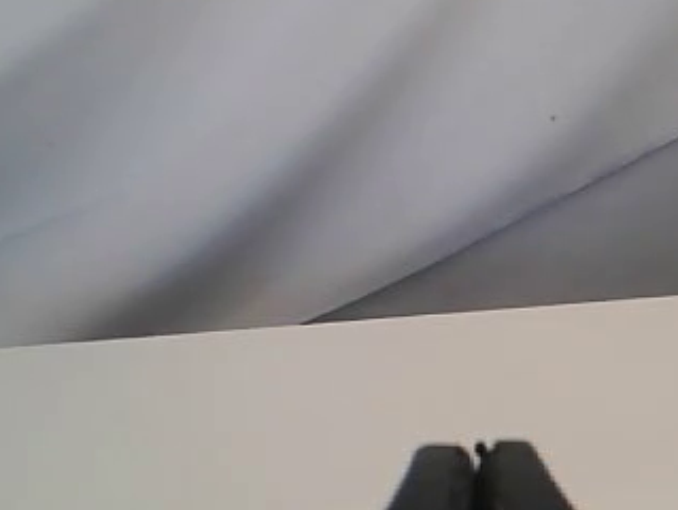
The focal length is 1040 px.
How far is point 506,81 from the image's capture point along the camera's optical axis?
950 mm

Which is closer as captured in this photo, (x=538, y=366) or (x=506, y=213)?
(x=538, y=366)

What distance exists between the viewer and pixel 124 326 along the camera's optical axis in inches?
39.92

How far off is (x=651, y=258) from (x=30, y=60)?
59.5 cm

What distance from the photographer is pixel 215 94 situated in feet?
3.096

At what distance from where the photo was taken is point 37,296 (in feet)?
3.269

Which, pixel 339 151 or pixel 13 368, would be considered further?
pixel 339 151

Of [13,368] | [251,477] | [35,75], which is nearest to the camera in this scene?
[251,477]

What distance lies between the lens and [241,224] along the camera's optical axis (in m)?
0.985

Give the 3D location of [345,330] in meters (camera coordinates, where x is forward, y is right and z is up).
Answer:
(0.712, 0.004, -0.051)

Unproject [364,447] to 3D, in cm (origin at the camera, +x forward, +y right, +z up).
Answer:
(56.6, 1.4, -10.4)

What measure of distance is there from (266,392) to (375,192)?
379mm

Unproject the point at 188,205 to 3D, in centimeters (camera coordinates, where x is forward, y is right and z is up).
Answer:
(97.6, -13.5, 4.5)

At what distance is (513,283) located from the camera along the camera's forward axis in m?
1.020

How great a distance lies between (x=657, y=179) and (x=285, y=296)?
37.6cm

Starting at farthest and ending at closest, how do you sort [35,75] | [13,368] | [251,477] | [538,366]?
[35,75], [13,368], [538,366], [251,477]

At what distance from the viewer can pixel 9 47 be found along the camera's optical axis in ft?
3.034

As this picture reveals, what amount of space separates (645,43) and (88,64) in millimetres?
491

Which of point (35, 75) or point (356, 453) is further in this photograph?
point (35, 75)

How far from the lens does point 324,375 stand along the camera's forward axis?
65.3 centimetres

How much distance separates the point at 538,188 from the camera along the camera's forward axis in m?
0.985

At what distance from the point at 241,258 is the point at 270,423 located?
409 mm

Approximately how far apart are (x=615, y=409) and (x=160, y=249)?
529mm
